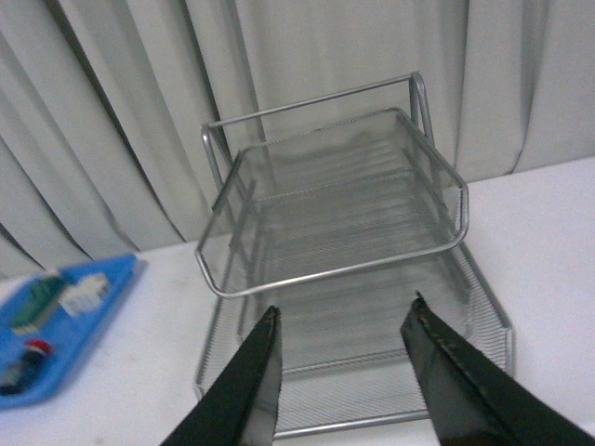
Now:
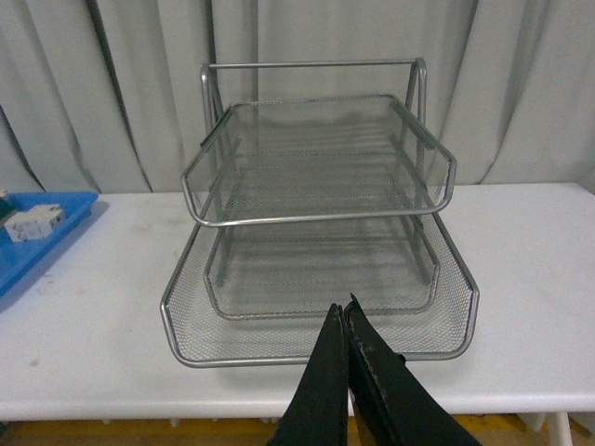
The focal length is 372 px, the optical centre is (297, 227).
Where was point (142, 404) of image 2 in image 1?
out of view
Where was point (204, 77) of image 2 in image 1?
[205, 138]
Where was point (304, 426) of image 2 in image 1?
on the gripper
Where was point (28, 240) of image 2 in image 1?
[82, 311]
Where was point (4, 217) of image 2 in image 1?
[57, 294]
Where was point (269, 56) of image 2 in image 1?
[267, 96]
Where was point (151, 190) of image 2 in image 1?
[183, 241]
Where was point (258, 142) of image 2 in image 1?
[274, 178]
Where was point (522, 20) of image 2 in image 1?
[524, 0]
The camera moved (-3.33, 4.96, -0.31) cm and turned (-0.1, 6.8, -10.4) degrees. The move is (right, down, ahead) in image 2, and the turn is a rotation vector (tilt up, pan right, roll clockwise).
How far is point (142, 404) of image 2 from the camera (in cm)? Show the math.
In image 1: out of view, so can't triangulate
Depth by eye ≈ 36.3 cm
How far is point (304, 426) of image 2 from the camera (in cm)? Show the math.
In image 1: it moves with the camera, so can't triangulate
Depth by eye ≈ 6.0 cm
